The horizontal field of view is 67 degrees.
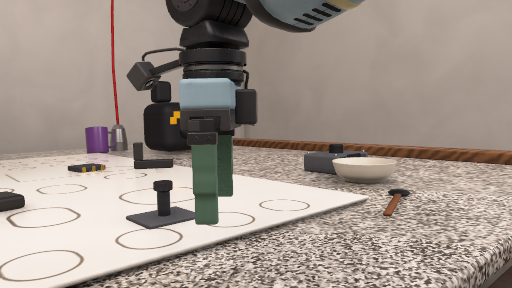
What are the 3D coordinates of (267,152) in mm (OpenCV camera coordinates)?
(57, 42, 1925)

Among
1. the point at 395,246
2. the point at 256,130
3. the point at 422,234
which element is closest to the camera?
the point at 395,246

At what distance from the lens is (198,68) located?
374 millimetres

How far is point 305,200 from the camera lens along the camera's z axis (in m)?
0.779

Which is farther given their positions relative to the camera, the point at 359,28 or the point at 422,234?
the point at 359,28

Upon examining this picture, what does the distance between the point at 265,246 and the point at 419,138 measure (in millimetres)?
1908

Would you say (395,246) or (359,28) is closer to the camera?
(395,246)

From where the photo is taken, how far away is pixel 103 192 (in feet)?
2.977

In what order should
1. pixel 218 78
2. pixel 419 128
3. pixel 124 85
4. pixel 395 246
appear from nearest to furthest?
pixel 218 78, pixel 395 246, pixel 419 128, pixel 124 85

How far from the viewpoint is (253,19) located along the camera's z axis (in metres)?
3.178

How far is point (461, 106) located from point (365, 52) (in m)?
0.675

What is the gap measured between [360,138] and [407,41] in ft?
2.129

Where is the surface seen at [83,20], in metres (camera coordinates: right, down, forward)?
(-1.086, -0.778, 2.431)

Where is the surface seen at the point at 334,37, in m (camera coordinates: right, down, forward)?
(0.528, -0.716, 2.596)

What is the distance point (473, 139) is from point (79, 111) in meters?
2.289

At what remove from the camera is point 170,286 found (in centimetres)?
42.4

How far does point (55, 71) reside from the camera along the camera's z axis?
91.96 inches

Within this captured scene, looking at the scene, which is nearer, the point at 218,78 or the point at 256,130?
the point at 218,78

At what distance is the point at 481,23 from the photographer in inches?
76.16

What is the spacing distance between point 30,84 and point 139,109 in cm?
68.2

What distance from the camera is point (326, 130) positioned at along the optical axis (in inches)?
106.12

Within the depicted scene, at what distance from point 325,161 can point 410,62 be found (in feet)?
4.385

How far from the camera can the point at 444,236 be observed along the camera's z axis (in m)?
0.574
